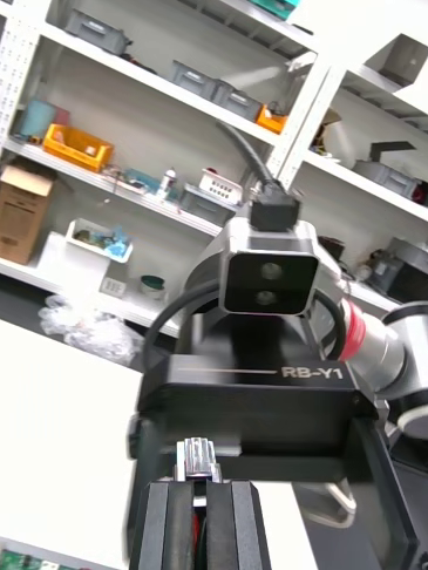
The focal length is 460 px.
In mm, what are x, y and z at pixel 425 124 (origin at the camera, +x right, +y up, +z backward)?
(1301, 988, -2827)

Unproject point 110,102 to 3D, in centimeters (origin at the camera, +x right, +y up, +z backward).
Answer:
(-62.2, 110.0, -276.3)

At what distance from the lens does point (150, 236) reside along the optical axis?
2.96 meters

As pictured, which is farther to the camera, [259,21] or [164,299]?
[164,299]

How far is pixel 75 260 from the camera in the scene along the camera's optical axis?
8.714 feet

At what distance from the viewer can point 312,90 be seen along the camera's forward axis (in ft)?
8.17

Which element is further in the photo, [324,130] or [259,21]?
[324,130]

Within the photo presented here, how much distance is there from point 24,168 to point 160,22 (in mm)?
1182

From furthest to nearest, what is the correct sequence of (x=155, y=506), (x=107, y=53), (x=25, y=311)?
(x=25, y=311) → (x=107, y=53) → (x=155, y=506)

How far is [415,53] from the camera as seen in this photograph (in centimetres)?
238.4

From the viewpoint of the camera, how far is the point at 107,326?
2.54m

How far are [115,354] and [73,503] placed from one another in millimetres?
1820

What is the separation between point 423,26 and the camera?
9.104 feet

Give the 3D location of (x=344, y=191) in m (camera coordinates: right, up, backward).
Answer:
(0.880, 0.631, -3.116)

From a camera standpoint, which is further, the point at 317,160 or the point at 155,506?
the point at 317,160

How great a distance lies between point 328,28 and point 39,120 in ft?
5.82

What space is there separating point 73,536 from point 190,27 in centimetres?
286.5

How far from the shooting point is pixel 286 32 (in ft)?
7.59

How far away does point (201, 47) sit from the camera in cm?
277.4

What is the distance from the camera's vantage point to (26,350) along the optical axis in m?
0.87

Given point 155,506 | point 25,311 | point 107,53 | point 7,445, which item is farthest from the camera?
point 25,311

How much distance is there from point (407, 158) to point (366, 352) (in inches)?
118.29
